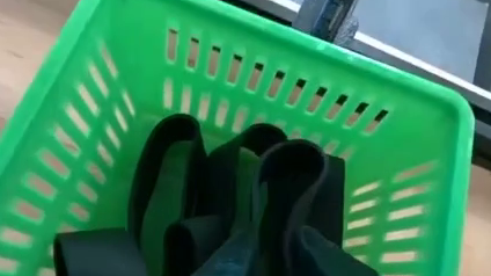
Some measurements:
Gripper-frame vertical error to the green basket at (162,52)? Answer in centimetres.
up by 5 centimetres
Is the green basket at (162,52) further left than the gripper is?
yes
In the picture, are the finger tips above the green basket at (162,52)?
no
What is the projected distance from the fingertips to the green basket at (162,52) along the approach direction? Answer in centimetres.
around 3 centimetres
